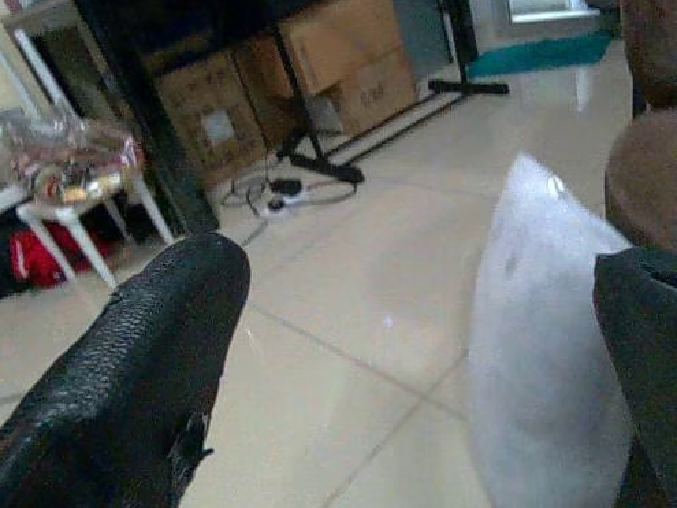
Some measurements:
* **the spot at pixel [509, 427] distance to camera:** 56.4cm
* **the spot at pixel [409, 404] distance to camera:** 89.2cm
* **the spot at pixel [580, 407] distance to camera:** 48.9cm
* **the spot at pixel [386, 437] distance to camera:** 85.9cm
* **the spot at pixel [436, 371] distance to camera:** 92.7cm
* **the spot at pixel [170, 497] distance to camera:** 7.4cm
